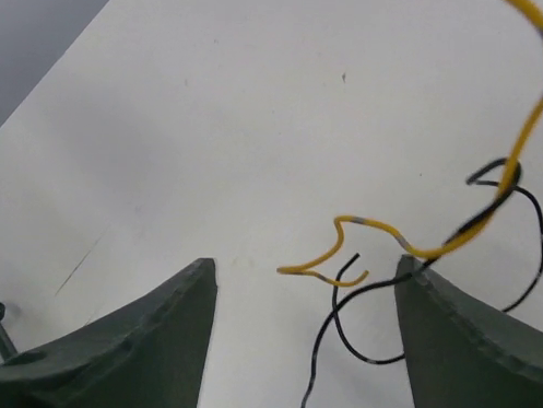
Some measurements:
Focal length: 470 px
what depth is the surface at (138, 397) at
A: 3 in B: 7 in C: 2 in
A

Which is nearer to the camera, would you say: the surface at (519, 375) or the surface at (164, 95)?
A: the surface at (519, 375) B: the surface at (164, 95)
A

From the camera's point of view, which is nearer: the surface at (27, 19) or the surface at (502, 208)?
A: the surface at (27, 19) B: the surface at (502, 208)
B

